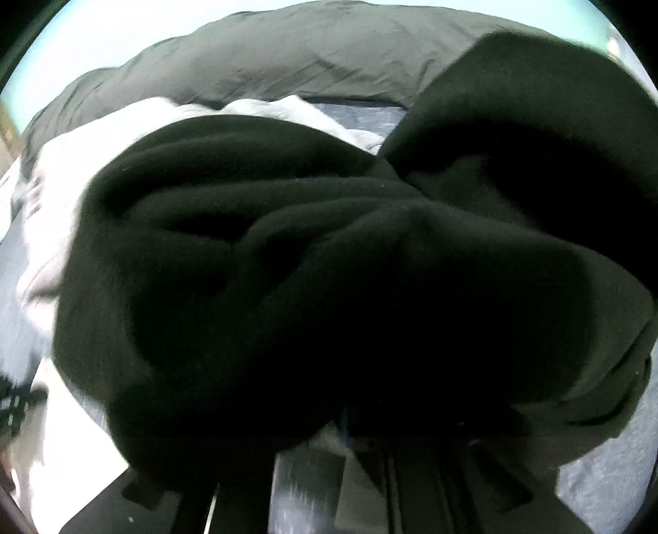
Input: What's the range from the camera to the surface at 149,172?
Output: 3.2 in
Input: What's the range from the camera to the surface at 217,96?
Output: 12.1 in
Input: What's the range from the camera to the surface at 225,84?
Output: 11.5 in
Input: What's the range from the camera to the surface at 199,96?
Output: 11.8 in
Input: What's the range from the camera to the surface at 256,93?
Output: 12.3 in
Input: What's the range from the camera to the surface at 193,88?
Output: 11.3 in
